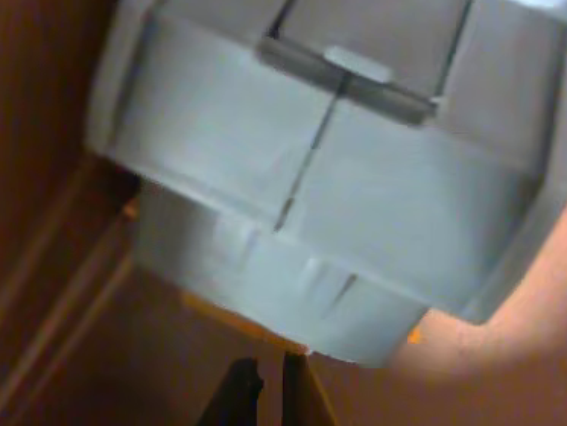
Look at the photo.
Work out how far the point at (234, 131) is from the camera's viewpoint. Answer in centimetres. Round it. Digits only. 7
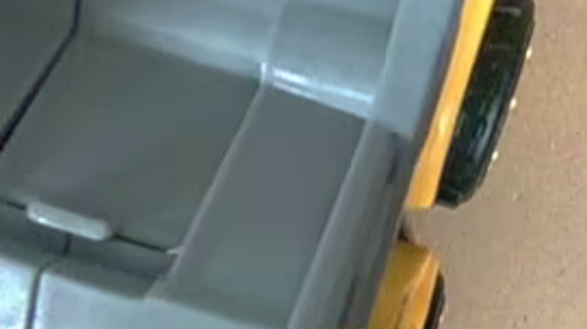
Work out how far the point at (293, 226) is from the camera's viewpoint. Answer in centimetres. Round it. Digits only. 8
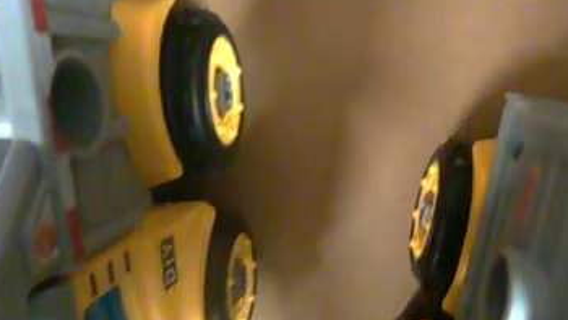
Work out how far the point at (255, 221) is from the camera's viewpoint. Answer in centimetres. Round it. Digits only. 14
